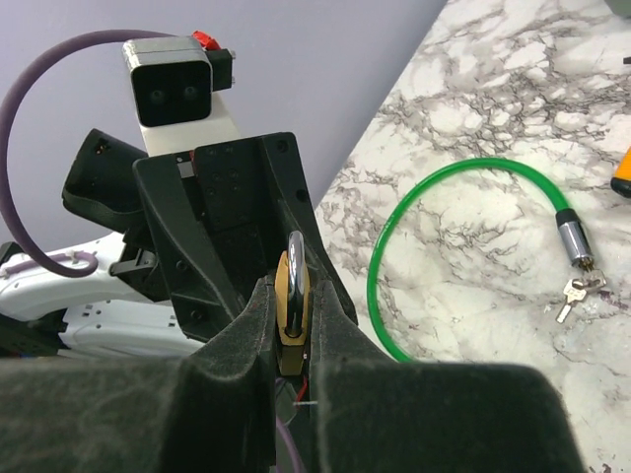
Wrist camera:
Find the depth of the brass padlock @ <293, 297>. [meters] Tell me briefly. I'd say 0.124 m.
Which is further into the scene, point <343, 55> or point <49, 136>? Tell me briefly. My answer is point <343, 55>.
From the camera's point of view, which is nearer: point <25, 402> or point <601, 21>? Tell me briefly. Point <25, 402>.
